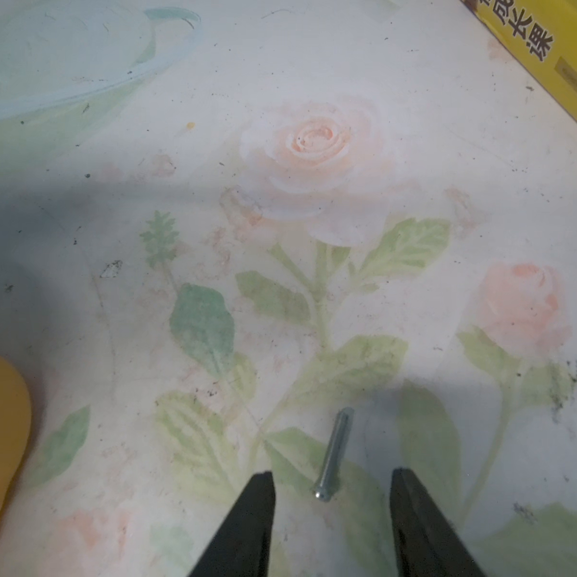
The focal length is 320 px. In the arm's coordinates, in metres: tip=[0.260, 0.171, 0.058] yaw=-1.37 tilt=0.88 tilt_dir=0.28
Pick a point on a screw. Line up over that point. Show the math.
Screw: at (326, 485)
Where the gripper would land: (336, 474)
Error right in the picture ≈ -0.004 m
Error up in the picture ≈ -0.004 m
Picture right, in the arm's axes = (cos(yaw), sin(yaw)) = (cos(-1.37), sin(-1.37)) = (0.199, -0.980)
Picture up, in the arm's axes = (-sin(yaw), cos(yaw)) = (0.980, 0.199)
Move = error right * picture right + error up * picture up = -0.004 * (0.199, -0.980) + (-0.004) * (0.980, 0.199) = (-0.005, 0.003) m
Goal = tip + move = (0.260, 0.171) + (-0.005, 0.003) = (0.255, 0.174) m
Length of the move = sqrt((-0.005)^2 + 0.003^2) = 0.006 m
Lined up to begin with (within 0.02 m)? 0.006 < 0.02, so yes
